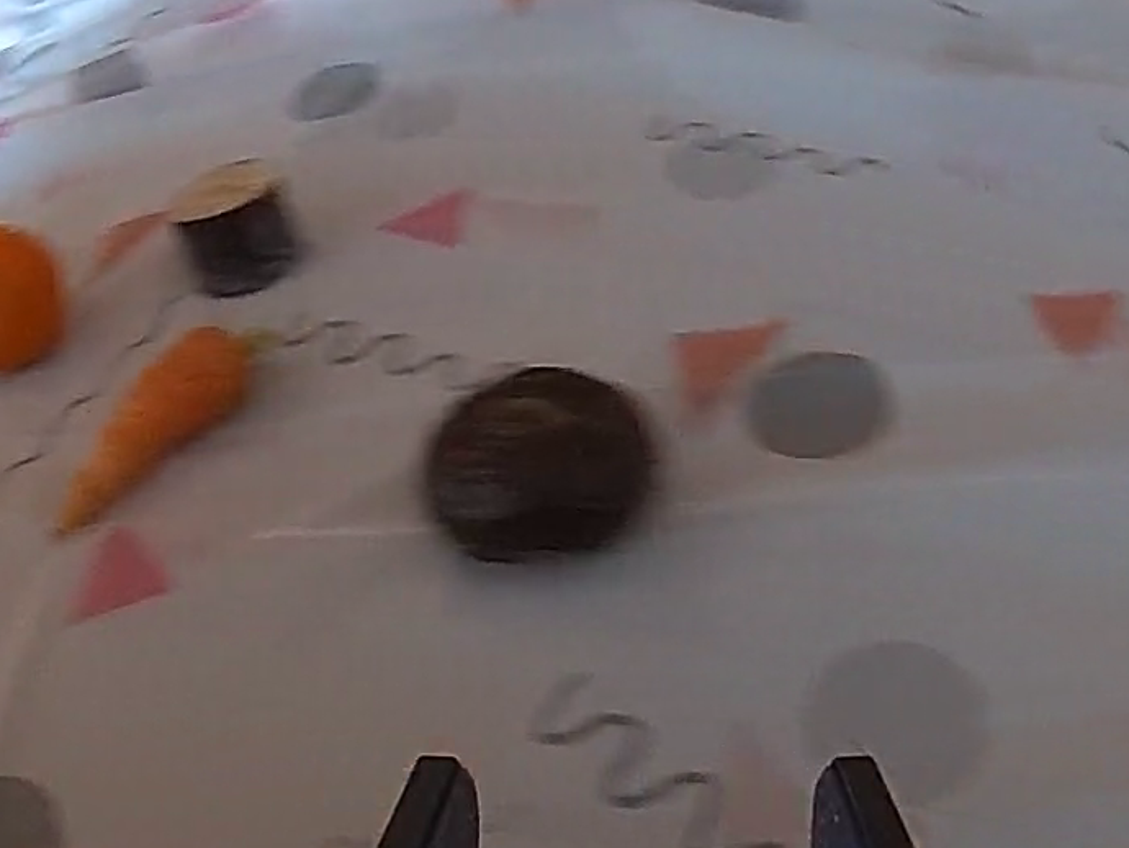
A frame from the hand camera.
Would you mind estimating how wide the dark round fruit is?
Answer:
4.3 centimeters
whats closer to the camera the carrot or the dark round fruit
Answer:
The dark round fruit is nearer.
